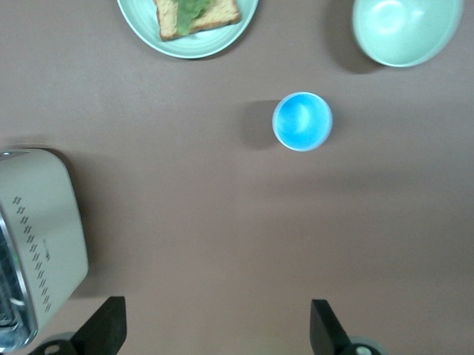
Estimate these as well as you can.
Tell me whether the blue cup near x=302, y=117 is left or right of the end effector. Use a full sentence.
Relative to the gripper, the blue cup near x=302, y=117 is on the right.

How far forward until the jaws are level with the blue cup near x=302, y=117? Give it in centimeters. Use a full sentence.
The axial distance from the jaws to the blue cup near x=302, y=117 is 33.4 cm.

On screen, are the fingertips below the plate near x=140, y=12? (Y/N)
Y.

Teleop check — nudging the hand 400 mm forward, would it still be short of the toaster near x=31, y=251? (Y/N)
N

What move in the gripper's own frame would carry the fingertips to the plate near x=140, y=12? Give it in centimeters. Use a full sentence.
The TCP reaches the plate near x=140, y=12 after a tool-frame translation of 12.9 cm to the left, 29.8 cm up and 30.1 cm forward.

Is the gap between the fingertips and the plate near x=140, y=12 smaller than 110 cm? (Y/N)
Y

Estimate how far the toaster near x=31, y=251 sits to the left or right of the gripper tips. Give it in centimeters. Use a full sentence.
To line the gripper up with the toaster near x=31, y=251, it needs to move 25.9 cm to the left.

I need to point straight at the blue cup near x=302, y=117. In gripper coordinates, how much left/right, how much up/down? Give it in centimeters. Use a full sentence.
Aligning the claw with the blue cup near x=302, y=117 in gripper coordinates takes 10.7 cm to the right and 15.7 cm up.

